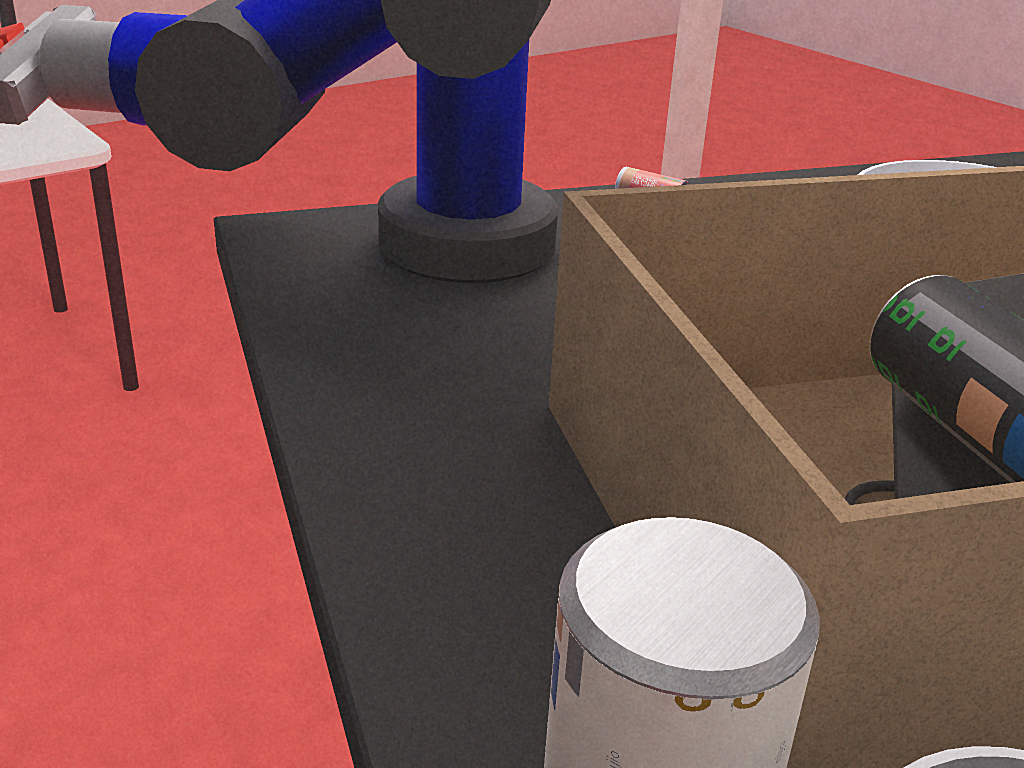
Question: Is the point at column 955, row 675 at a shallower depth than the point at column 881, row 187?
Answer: yes

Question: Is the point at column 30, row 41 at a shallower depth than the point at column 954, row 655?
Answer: no

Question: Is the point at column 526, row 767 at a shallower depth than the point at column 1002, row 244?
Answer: yes

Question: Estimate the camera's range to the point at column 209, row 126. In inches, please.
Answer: 26.7

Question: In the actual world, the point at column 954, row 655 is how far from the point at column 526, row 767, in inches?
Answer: 5.8

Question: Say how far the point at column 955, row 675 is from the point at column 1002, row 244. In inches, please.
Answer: 12.6

